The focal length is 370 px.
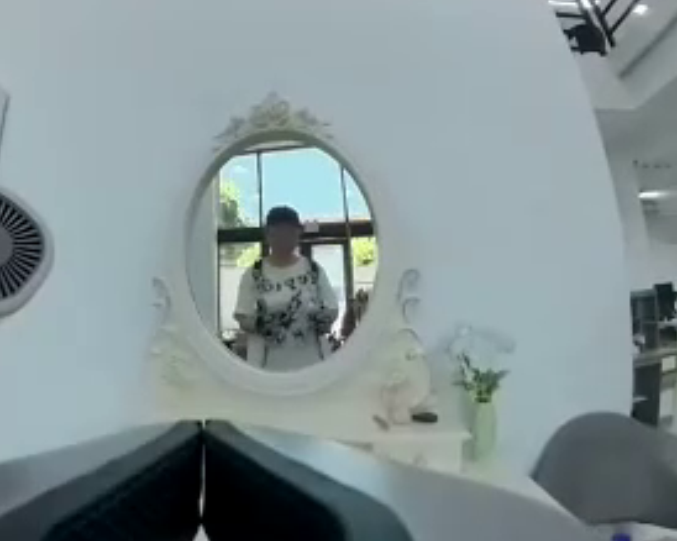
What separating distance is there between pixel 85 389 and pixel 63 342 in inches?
5.78

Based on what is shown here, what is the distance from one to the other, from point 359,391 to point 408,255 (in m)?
0.312

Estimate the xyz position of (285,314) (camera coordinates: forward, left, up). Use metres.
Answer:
(0.876, 0.120, -0.105)

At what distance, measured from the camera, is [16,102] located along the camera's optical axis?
2.850 ft

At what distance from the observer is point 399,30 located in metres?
0.945

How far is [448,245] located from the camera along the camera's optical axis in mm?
883

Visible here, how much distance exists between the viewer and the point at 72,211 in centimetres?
84.7

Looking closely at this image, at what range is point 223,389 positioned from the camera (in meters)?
0.818

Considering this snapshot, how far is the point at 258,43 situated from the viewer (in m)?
0.913

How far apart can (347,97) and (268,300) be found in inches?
21.28

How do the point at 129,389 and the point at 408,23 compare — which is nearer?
the point at 129,389

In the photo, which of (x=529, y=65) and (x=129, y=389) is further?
(x=529, y=65)

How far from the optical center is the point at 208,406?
2.665 feet

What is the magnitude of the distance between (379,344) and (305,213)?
34.4 cm

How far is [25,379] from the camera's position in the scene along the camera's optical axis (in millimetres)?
810

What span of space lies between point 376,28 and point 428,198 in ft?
1.628

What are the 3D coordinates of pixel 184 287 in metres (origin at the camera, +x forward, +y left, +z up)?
(0.827, 0.356, -0.046)

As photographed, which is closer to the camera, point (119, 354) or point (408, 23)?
point (119, 354)

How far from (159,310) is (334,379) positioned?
0.439m

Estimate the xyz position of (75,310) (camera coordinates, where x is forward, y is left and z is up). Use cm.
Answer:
(82.8, 68.7, -12.4)

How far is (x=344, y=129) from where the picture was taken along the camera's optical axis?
2.938ft
